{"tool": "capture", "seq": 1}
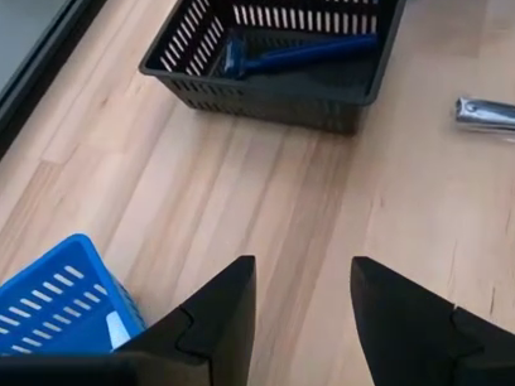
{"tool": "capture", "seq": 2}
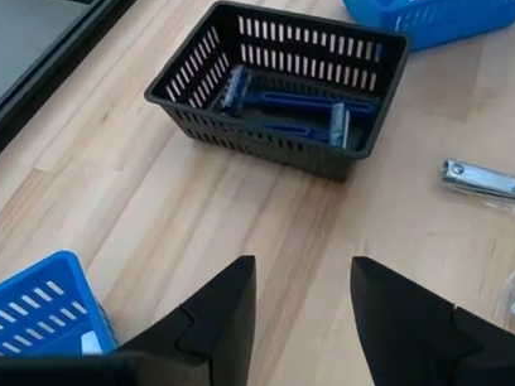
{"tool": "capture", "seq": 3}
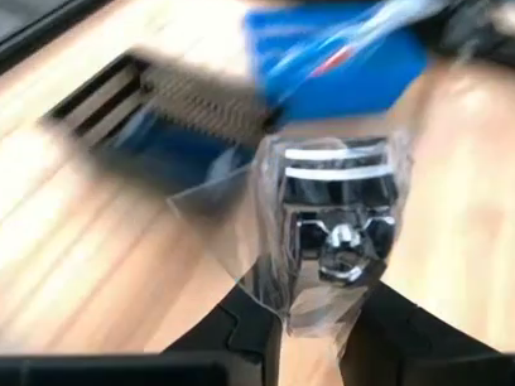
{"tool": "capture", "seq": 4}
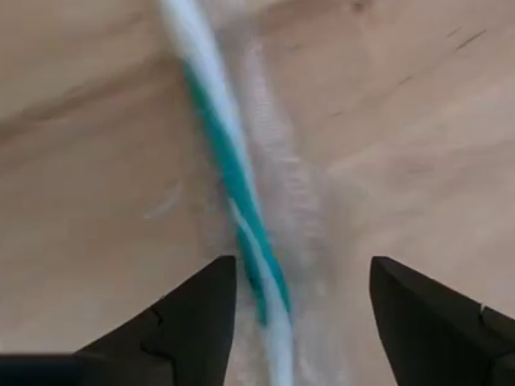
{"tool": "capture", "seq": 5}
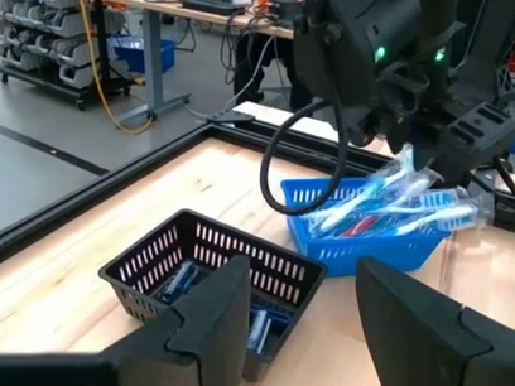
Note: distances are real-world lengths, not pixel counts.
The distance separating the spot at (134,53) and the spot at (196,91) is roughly 536 mm.
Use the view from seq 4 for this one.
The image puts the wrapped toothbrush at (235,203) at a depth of 111 mm.
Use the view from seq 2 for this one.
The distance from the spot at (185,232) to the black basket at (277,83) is 148 mm.
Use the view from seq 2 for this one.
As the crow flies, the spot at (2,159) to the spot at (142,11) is 200 mm.
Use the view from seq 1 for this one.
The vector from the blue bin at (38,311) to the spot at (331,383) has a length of 165 mm.
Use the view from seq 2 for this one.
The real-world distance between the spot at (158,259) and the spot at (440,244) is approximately 180 mm.
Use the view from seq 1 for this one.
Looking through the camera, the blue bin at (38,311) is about 228 mm away.
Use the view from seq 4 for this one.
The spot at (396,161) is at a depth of 124 mm.
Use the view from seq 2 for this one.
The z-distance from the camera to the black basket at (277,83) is 339 mm.
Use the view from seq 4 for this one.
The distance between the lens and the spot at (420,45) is 120 mm.
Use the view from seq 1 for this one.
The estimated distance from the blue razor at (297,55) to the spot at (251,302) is 249 mm.
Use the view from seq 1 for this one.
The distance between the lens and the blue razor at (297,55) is 304 mm.
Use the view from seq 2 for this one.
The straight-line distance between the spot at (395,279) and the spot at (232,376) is 40 mm.
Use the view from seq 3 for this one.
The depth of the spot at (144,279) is 281 mm.
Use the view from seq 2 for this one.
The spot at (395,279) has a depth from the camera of 87 mm.
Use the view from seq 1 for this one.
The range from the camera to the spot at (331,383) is 205 mm.
